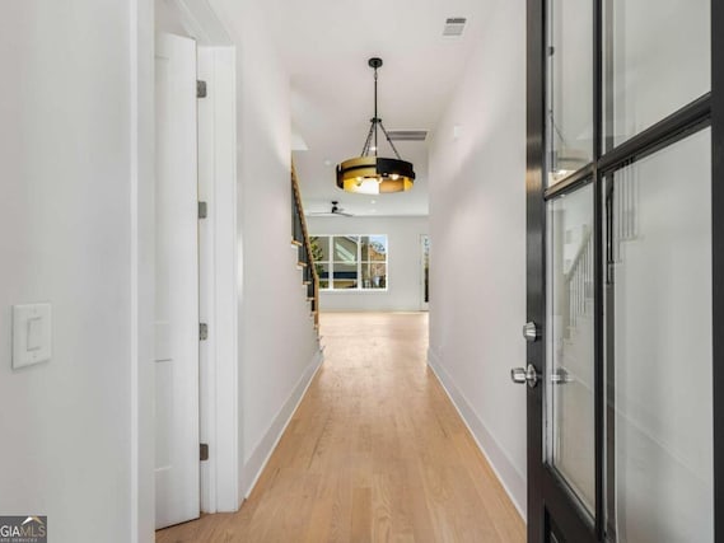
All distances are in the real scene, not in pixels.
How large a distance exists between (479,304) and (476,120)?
4.31 ft

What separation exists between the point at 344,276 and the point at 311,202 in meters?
3.32

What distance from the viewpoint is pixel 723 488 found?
19.3 inches

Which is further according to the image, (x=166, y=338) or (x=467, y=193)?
(x=467, y=193)

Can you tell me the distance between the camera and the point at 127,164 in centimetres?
114

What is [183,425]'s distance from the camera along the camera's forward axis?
199 centimetres

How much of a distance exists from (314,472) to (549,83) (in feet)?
7.39

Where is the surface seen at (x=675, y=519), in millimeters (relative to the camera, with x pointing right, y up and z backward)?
(527, -418, -698)

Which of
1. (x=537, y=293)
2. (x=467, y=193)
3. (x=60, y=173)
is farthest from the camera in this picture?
(x=467, y=193)

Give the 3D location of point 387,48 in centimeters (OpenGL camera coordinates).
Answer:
(19, 161, -305)

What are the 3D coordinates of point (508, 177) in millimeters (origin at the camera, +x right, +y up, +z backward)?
(802, 514, -2288)

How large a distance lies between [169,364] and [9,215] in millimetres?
1324

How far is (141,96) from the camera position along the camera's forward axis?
1.18 metres

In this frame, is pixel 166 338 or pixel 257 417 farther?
pixel 257 417

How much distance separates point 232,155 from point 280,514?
5.72 feet

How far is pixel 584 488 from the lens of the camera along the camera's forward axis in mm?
909

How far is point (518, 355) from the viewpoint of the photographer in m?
2.13

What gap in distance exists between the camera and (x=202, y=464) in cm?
204

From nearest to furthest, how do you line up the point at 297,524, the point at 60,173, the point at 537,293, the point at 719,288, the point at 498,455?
the point at 719,288 → the point at 60,173 → the point at 537,293 → the point at 297,524 → the point at 498,455

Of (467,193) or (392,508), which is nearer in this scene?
(392,508)

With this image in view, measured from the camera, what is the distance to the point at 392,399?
3822 mm

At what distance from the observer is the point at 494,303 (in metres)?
2.54

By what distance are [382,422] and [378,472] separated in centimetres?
81
